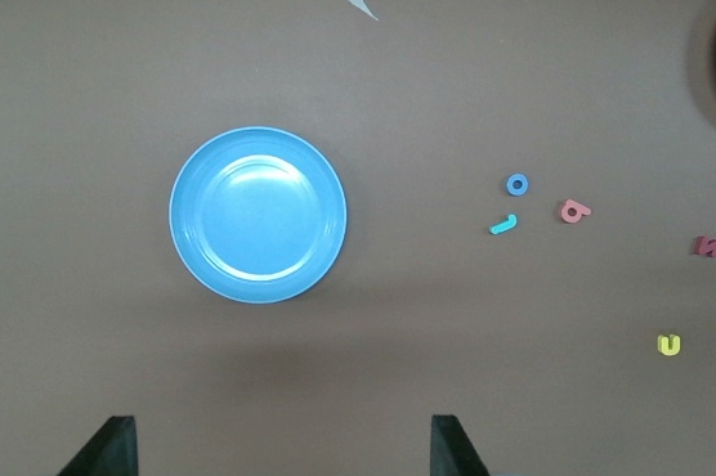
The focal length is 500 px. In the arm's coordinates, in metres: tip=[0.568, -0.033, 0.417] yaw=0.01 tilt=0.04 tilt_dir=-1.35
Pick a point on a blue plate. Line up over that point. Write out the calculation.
Blue plate: at (256, 202)
Spot straight below the gripper: (305, 244)
Error right in the picture ≈ -0.055 m
Error up in the picture ≈ 0.050 m
Picture right, in the arm's axes = (cos(yaw), sin(yaw)) = (cos(0.01), sin(0.01)) = (1.000, 0.010)
Picture up, in the arm's axes = (-sin(yaw), cos(yaw)) = (-0.010, 1.000)
Move = error right × picture right + error up × picture up = -0.055 × (1.000, 0.010) + 0.050 × (-0.010, 1.000) = (-0.056, 0.049) m
Target = tip + move = (0.568, -0.033) + (-0.056, 0.049) = (0.512, 0.016) m
Distance to move = √((-0.056)² + 0.049²) = 0.074 m
Lined up before moving (within 0.02 m)? 0.074 ≥ 0.02, so no
